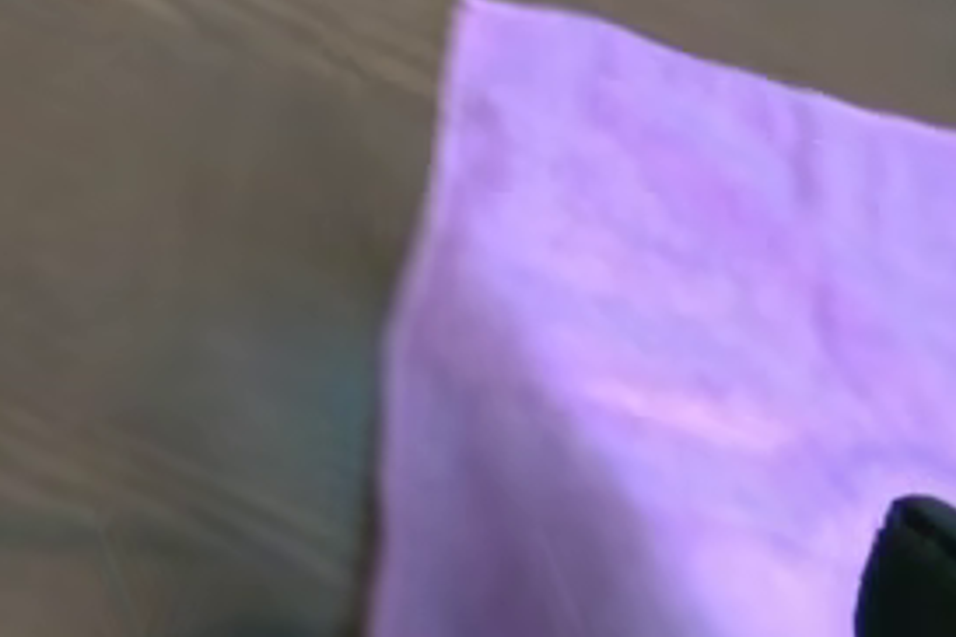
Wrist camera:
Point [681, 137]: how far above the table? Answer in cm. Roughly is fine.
0 cm

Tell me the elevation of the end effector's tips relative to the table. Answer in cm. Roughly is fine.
22 cm

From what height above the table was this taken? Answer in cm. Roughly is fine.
32 cm

